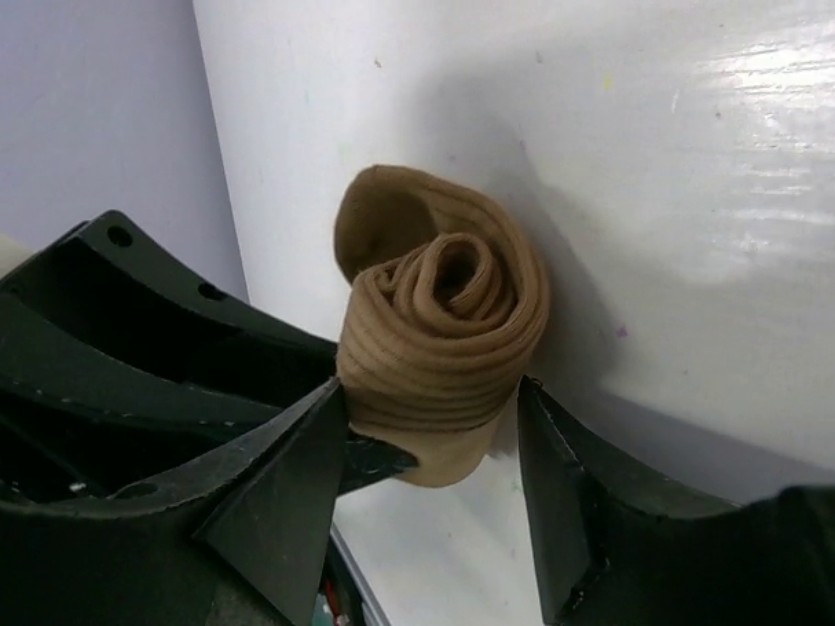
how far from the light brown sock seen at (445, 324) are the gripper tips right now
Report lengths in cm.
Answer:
2.7
